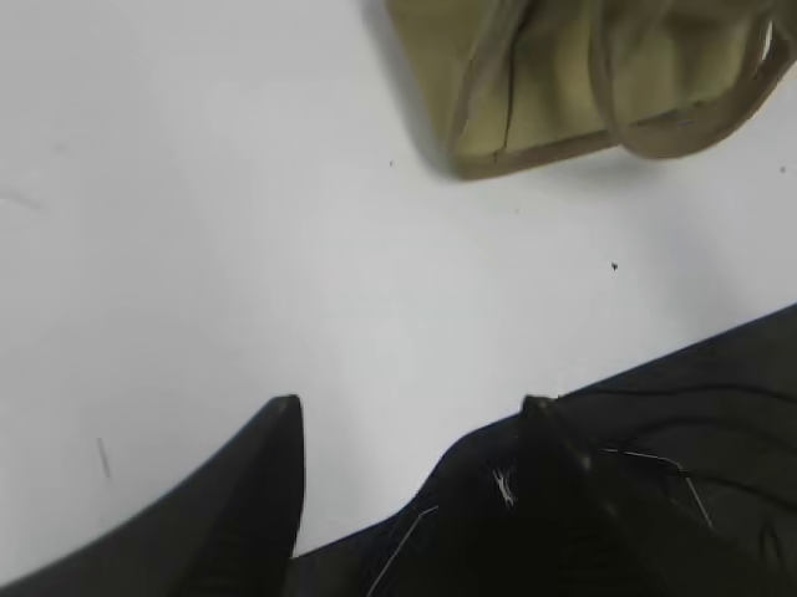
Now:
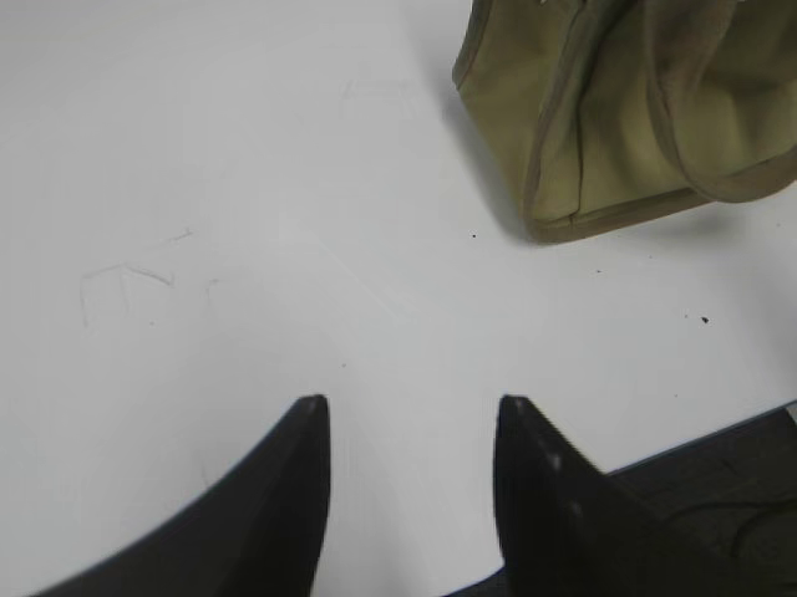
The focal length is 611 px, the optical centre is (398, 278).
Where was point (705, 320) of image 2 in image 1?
[615, 266]
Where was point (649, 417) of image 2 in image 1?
[551, 364]
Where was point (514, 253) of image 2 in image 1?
[434, 188]
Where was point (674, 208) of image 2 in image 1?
[598, 146]
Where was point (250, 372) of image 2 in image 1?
[145, 316]
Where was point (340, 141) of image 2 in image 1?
[244, 38]
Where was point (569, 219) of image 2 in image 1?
[493, 157]
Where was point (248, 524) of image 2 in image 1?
on the gripper
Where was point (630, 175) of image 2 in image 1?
[560, 115]
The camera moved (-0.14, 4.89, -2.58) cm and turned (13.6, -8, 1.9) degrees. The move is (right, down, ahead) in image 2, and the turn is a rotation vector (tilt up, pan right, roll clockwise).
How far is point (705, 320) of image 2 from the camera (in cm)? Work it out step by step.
Match in image 1: (615, 266)
Lens distortion: small
Corrected for the turn = (615, 266) rotated by (-13.6, 8, -1.9) degrees = (726, 408)
Shift in y = 408 − 320 = 88 px
Pixels from centre = 408 − 278 = 130 px
Depth = (focal length × move down − pixels from centre × move ahead) ÷ shift = (611 × 4.89 − 130 × (-2.58)) ÷ 88 = (2987.79 − (-335.4)) ÷ 88 = 3323.19 ÷ 88 = 37.8 cm
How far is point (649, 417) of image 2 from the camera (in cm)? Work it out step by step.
Match in image 1: (551, 364)
Lens distortion: small
Corrected for the turn = (551, 364) rotated by (-13.6, 8, -1.9) degrees = (665, 521)
Shift in y = 521 − 417 = 104 px
Pixels from centre = 521 − 278 = 243 px
Depth = (focal length × move down − pixels from centre × move ahead) ÷ shift = (611 × 4.89 − 243 × (-2.58)) ÷ 104 = (2987.79 − (-626.94)) ÷ 104 = 3614.73 ÷ 104 = 34.8 cm
